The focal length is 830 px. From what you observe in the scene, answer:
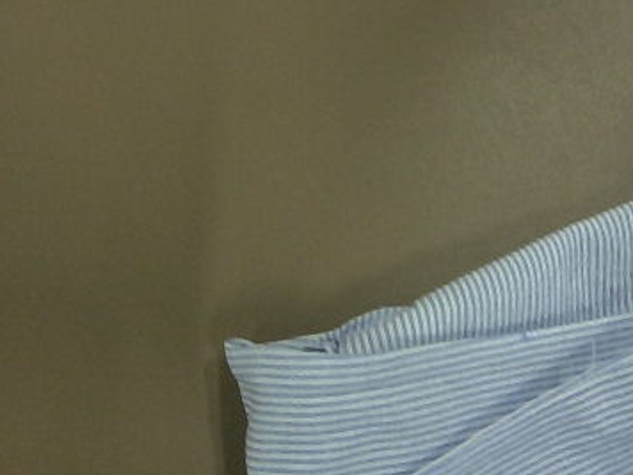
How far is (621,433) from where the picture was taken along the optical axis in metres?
0.251

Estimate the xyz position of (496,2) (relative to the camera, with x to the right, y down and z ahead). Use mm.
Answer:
(66, -85, 296)

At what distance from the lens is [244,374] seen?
242 mm

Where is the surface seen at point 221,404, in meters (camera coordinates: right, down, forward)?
(-0.028, 0.049, 0.249)

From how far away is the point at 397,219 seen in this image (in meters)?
0.271

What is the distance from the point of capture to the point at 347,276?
26.5 cm

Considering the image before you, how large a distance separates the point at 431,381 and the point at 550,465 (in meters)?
0.042

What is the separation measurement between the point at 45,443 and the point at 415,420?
105 millimetres

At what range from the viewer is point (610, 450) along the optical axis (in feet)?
0.821

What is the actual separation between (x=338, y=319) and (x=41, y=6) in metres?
0.142

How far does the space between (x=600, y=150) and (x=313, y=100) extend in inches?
4.00

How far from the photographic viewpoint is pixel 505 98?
0.945ft

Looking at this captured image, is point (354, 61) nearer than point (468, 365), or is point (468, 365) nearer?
point (468, 365)

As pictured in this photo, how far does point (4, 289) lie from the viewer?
9.75 inches

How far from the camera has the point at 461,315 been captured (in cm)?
25.4

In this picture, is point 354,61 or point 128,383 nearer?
point 128,383

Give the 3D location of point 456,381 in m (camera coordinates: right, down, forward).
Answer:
(0.041, 0.042, 0.245)

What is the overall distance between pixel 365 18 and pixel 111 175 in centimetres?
10.4

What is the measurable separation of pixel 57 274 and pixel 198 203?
0.157ft

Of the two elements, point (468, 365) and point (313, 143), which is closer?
point (468, 365)

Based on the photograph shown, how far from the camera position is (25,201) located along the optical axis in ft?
0.835
